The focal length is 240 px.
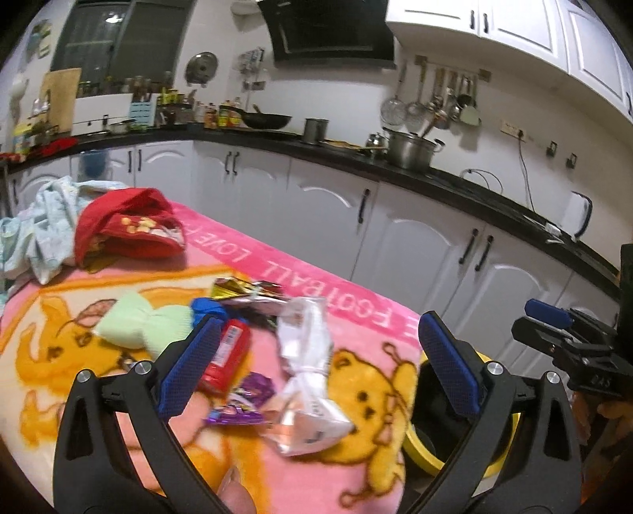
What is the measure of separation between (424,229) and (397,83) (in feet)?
3.050

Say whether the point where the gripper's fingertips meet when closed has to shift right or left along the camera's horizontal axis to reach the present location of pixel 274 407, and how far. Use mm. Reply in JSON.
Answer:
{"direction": "left", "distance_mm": 34}

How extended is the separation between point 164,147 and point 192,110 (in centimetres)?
65.7

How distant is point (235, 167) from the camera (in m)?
1.170

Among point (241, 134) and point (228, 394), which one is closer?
point (228, 394)

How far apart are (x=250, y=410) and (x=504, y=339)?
0.913 meters

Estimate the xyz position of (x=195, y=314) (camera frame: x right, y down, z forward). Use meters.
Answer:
(-0.134, 0.070, 0.240)

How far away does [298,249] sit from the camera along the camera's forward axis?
3.565ft

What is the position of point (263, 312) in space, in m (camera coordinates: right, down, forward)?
(-0.067, 0.077, 0.295)

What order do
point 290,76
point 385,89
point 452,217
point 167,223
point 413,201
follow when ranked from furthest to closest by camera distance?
point 290,76 > point 385,89 > point 413,201 > point 452,217 > point 167,223

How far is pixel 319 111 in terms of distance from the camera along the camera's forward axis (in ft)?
4.541

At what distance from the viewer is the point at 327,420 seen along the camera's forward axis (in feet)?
0.507

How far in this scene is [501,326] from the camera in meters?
0.657

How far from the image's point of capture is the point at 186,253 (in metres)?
0.411

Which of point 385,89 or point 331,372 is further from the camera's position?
point 385,89

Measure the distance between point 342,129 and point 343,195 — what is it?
0.707m

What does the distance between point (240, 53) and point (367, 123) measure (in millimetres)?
1447

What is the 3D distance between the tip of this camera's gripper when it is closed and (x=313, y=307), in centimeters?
11.8

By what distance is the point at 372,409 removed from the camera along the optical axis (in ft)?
0.716

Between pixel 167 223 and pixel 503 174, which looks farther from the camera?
pixel 503 174

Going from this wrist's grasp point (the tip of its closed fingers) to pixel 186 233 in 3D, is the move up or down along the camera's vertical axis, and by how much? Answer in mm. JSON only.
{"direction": "up", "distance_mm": 74}

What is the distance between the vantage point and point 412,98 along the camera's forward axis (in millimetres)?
1062

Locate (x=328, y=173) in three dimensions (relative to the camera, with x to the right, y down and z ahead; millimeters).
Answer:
(45, -294, 891)

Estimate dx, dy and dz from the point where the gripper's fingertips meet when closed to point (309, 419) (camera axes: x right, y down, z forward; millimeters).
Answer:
(-5, 93, 22)

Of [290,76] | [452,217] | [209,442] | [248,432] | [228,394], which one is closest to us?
[209,442]

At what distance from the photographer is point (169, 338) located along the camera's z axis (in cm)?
20.9

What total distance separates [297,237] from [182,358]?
100.1 centimetres
